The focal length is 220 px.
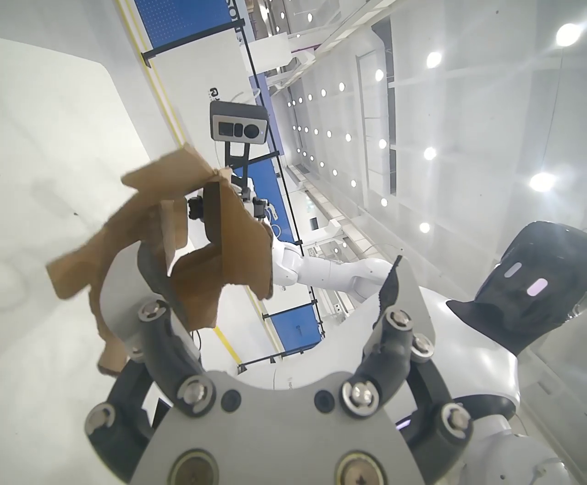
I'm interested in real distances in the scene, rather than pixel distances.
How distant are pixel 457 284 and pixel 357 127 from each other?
445.8cm

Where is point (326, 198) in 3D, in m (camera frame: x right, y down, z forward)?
(1.619, -1.676, 7.669)

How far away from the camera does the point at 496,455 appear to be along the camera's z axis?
0.839ft

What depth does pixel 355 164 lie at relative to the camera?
6386mm

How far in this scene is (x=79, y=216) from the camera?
33.5 centimetres

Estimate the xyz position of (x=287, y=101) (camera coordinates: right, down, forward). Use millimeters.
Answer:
(243, -4771, 7103)

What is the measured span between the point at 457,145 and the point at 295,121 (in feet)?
17.009

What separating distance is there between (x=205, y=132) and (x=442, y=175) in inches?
167.49

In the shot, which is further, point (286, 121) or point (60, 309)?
point (286, 121)

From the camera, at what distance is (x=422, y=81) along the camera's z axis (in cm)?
371.4

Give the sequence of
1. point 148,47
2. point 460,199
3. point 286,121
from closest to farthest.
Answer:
point 148,47 → point 460,199 → point 286,121

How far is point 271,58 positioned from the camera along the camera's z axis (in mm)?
4984

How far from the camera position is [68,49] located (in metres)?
1.133

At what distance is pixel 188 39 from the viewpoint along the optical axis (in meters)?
2.179

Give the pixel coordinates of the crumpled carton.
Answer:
(183,238)

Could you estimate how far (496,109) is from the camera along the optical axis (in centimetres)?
291.2

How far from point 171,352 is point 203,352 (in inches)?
78.18

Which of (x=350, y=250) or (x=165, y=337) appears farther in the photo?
(x=350, y=250)
